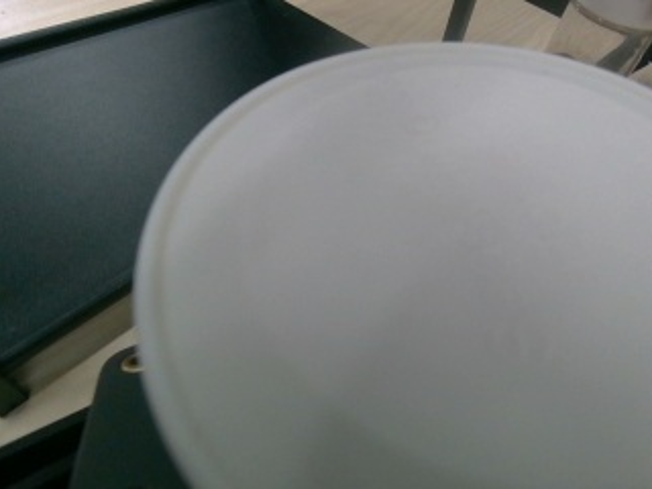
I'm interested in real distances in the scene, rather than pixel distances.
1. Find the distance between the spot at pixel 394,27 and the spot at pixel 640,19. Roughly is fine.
About 216mm
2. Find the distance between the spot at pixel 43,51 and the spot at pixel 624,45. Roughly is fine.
About 367mm
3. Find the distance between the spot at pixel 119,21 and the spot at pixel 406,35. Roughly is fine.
About 238mm
